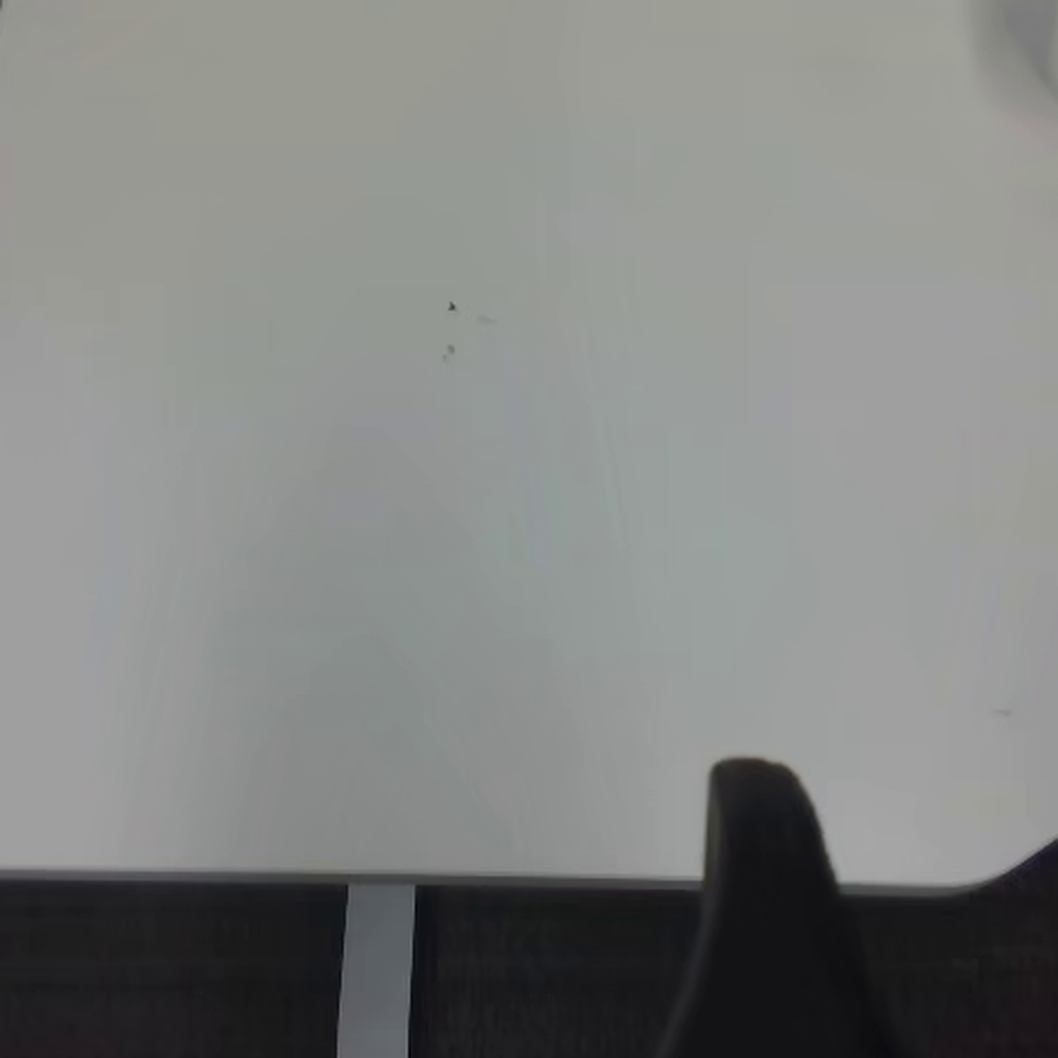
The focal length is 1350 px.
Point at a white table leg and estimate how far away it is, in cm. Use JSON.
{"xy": [378, 963], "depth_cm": 120.7}
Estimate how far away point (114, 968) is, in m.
1.229
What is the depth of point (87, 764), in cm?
48.7
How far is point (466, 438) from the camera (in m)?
0.544
